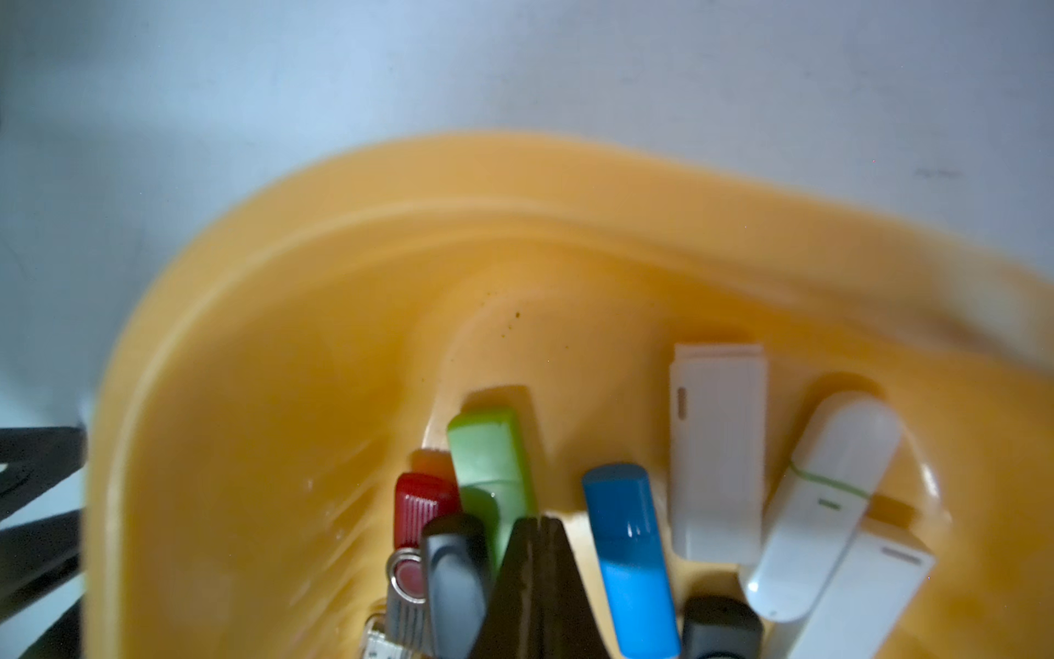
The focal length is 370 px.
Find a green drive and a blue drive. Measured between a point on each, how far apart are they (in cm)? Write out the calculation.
Green drive: pixel (493, 456), depth ≈ 9.8 cm
Blue drive: pixel (627, 553), depth ≈ 9.5 cm
Offset across the image ≈ 4.1 cm
Depth offset = 9.8 - 9.5 = 0.3 cm
Total distance = √(offset across the image² + depth offset²) = √(4.1² + 0.3²) = 4.1 cm
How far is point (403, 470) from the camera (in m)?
0.110
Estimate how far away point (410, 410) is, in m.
0.106
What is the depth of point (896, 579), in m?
0.088
